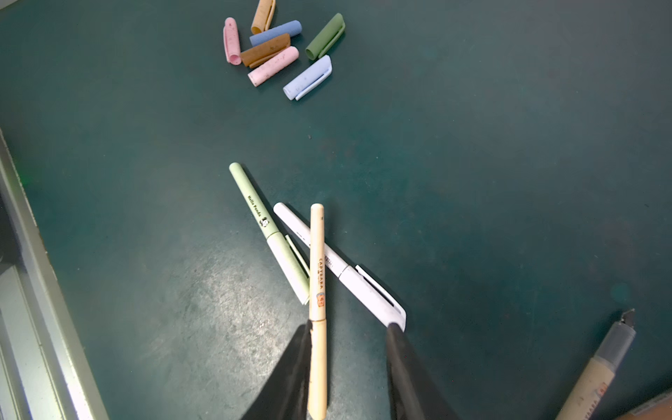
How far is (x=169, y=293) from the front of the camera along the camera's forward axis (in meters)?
0.199

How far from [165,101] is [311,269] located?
248 mm

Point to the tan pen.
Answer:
(317,276)

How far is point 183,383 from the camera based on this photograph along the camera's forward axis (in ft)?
0.585

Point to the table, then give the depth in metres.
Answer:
(473, 182), 0.205 metres

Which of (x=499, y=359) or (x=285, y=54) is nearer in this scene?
(x=499, y=359)

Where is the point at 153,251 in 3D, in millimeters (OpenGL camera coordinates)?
(-175, -41, -211)

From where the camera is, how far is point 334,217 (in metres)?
0.206

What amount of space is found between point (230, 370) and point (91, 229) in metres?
0.186

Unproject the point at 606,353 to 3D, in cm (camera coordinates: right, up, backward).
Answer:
(17.2, -9.5, -15.7)

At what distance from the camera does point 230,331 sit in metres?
0.186

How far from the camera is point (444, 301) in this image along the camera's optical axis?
0.180 metres

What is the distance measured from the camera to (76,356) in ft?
0.627

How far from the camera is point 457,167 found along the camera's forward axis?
21.0 cm

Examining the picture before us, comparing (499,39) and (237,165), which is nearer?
(237,165)

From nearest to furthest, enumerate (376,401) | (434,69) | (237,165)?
(376,401) → (237,165) → (434,69)

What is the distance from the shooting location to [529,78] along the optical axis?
9.06 inches

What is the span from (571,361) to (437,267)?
0.102 meters

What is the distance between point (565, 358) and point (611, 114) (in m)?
0.202
